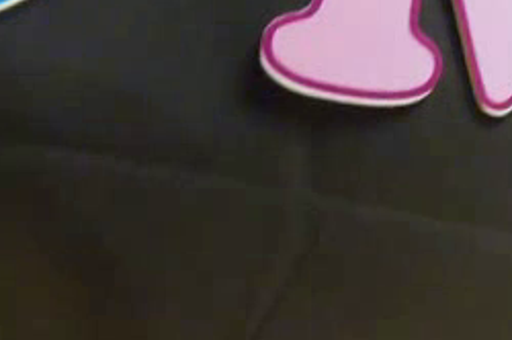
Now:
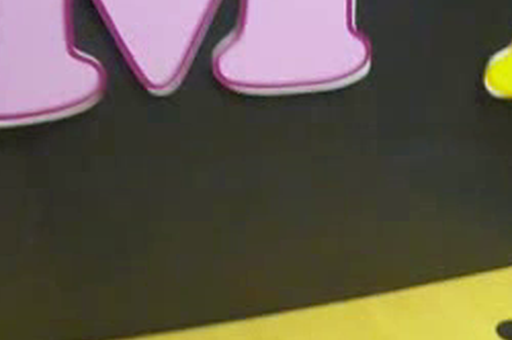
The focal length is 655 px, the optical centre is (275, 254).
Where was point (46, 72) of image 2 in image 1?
[377, 45]
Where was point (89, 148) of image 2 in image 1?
[381, 163]
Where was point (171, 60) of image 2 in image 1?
out of view
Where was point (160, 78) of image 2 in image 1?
[499, 95]
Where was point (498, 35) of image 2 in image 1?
out of view
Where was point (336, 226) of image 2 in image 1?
out of view
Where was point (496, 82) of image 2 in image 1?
out of view
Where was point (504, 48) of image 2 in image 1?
out of view
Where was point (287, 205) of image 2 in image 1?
out of view
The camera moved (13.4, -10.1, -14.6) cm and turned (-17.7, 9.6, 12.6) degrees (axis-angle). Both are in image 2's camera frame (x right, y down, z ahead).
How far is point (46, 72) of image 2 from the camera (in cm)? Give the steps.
Match in image 1: (377, 45)
Lens distortion: too large to triangulate
Depth by eye ≈ 47.9 cm
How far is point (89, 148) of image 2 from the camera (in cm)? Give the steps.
Match in image 1: (381, 163)
Lens distortion: too large to triangulate
Depth by eye ≈ 53.8 cm
